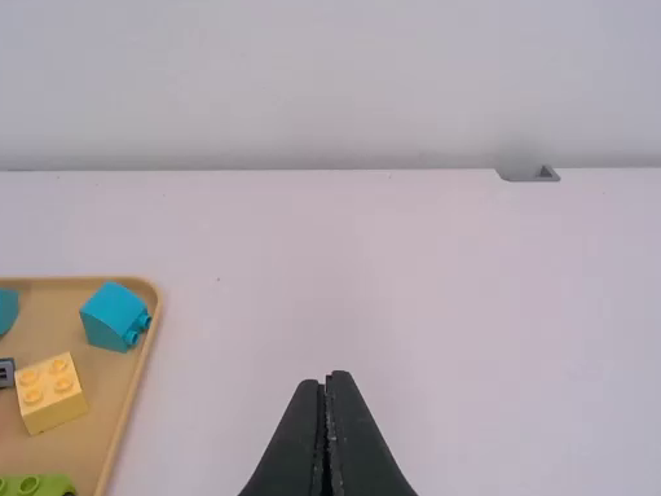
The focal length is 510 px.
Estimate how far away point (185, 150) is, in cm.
57.9
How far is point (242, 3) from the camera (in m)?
0.50
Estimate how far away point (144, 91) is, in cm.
53.9
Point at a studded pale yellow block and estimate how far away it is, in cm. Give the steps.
Location: (49, 390)
Edge pixels: (37, 363), (60, 423)
Apparent size = sqrt((60 - 37)^2 + (423 - 363)^2) = 64 px
Physical size ≈ 3.9 cm
Distance = focal length * physical size / apparent size = 510 * 3.9 / 64 = 31.1 cm
